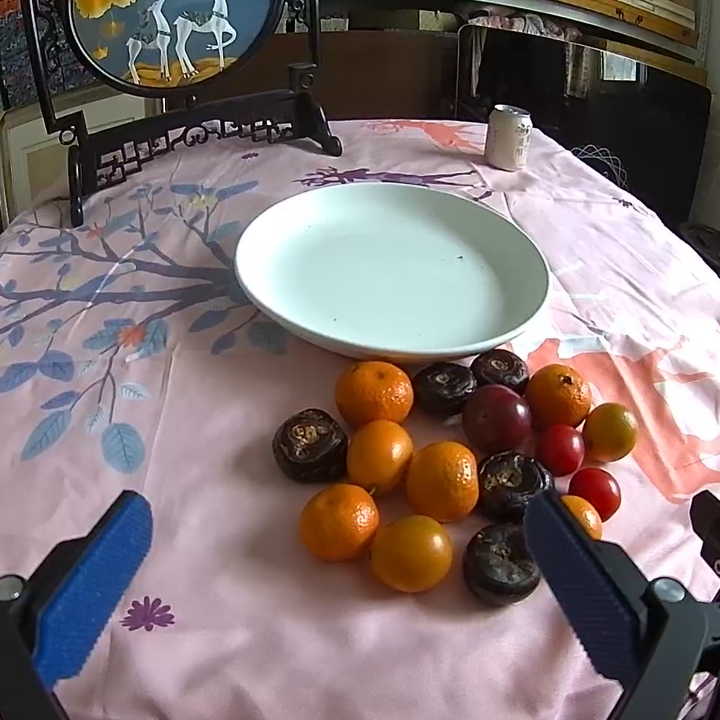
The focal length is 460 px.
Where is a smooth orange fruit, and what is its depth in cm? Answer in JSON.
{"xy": [337, 522], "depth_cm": 20.0}
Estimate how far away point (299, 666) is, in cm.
16.4
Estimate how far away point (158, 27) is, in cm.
44.1
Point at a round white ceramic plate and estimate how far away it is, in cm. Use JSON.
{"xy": [391, 271], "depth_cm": 38.0}
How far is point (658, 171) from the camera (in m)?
1.162
